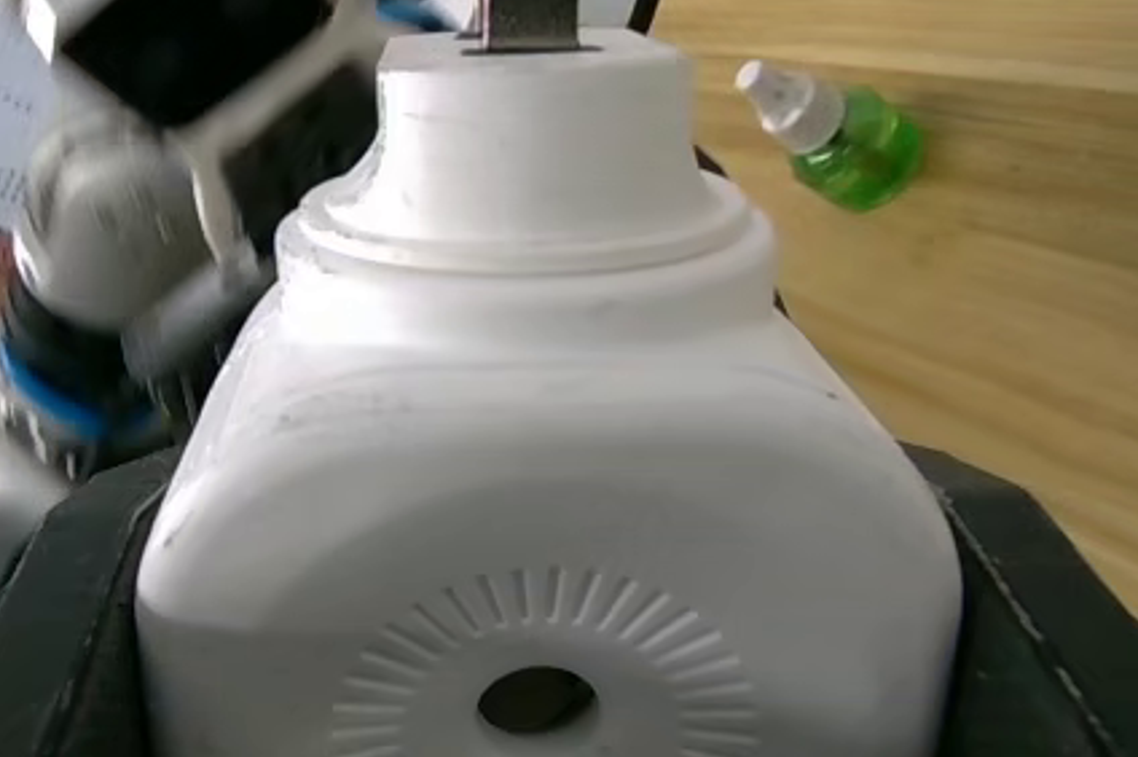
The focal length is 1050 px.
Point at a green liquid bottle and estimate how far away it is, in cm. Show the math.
Pixel: (857, 151)
Edges: (793, 164), (858, 86)
Apparent size = √((858 − 793)² + (164 − 86)²) = 102 px
Actual size ≈ 3.7 cm
Distance = focal length × actual size / apparent size = 1050 × 3.7 / 102 = 38.1 cm
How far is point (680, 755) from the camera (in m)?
0.07
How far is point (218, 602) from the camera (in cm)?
6.6
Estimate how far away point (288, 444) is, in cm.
6.6
